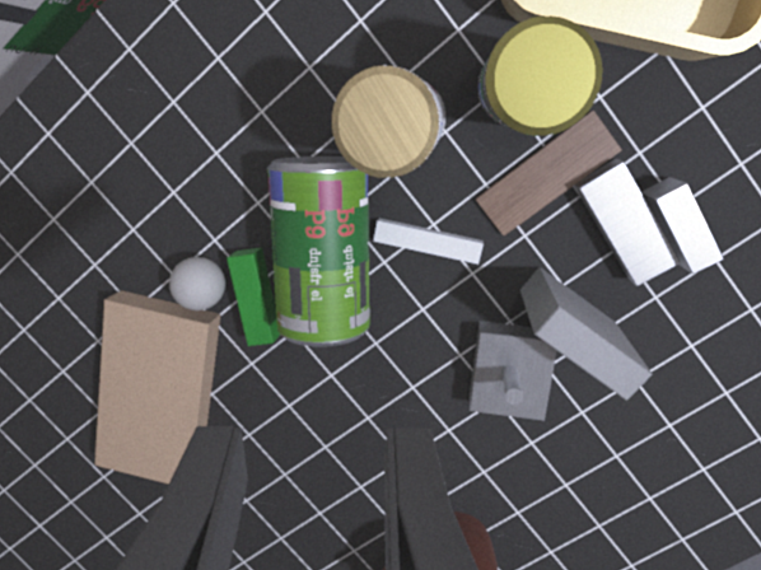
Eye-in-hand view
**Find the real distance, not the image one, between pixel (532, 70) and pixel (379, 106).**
around 7.2 centimeters

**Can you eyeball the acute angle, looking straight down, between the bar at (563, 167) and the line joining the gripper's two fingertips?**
around 41 degrees

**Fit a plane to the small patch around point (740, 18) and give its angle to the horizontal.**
around 90 degrees

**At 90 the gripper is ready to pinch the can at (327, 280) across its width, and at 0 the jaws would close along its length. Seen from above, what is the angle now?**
around 88 degrees

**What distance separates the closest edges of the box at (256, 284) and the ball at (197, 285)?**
around 0.8 centimeters

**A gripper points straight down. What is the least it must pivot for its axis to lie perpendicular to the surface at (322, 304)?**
around 12 degrees

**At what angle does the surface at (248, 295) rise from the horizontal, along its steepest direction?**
around 0 degrees

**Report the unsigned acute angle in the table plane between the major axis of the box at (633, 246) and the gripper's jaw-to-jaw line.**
around 55 degrees

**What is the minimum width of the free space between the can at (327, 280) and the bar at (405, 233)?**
around 0.8 centimeters

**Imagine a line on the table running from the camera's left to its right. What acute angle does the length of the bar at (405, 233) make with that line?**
around 11 degrees

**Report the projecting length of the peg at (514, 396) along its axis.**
around 3.8 centimeters

